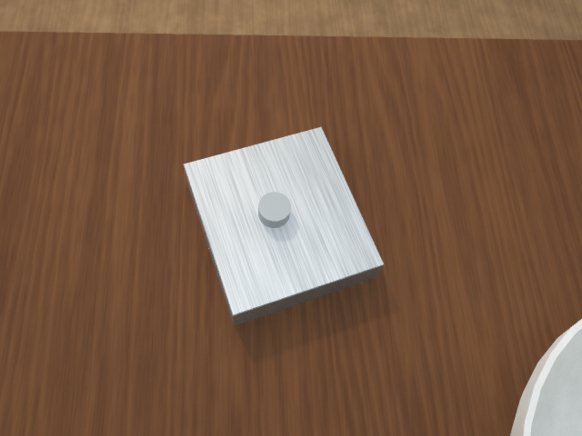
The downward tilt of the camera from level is 65 deg.
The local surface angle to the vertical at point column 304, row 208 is 90 deg.
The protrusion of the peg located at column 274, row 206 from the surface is 10 millimeters.
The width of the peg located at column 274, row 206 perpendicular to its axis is 19 millimeters.
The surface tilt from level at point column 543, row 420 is 41 deg.
